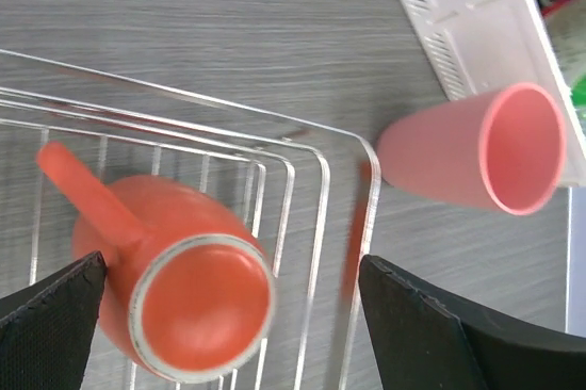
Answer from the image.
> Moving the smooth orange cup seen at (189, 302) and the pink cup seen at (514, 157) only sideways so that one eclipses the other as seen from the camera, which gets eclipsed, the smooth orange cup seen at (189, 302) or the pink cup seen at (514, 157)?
the pink cup
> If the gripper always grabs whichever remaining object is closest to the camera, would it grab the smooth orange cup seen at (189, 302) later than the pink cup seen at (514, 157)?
no
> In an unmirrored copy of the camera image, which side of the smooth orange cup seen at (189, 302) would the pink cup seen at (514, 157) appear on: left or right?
right
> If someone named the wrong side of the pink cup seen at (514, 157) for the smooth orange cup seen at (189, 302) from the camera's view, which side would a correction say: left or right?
left
